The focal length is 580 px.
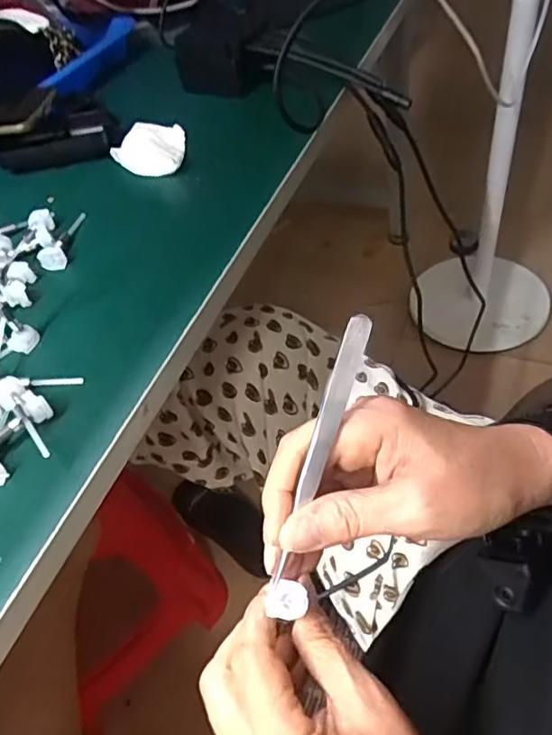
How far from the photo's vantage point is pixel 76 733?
19.39 inches

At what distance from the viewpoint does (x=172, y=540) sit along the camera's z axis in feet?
2.94

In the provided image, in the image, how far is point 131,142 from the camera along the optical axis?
508 mm

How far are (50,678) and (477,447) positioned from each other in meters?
0.44

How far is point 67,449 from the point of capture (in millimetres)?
318

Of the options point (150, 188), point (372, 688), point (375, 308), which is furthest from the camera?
point (375, 308)

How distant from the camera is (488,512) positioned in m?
0.25

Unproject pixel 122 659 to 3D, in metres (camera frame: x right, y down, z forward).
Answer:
(-0.220, 0.419, 0.831)

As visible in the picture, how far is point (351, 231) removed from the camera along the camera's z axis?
4.675 ft

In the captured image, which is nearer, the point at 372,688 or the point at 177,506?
the point at 372,688

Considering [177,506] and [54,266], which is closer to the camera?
[54,266]

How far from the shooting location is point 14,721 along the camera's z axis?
469mm

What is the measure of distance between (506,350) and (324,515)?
1.01 meters

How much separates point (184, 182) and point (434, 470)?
0.34 metres

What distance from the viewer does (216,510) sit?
1001 millimetres

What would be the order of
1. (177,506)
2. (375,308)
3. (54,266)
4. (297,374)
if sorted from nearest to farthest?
(54,266), (297,374), (177,506), (375,308)

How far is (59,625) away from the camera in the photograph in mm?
523

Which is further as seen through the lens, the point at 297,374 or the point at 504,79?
the point at 504,79

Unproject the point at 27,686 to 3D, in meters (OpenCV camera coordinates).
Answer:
(-0.208, 0.268, 0.487)

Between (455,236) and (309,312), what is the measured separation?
0.76 metres

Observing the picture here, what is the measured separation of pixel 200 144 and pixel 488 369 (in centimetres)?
80.5

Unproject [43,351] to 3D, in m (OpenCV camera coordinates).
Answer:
(-0.151, -0.010, 0.377)

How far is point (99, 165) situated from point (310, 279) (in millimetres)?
866
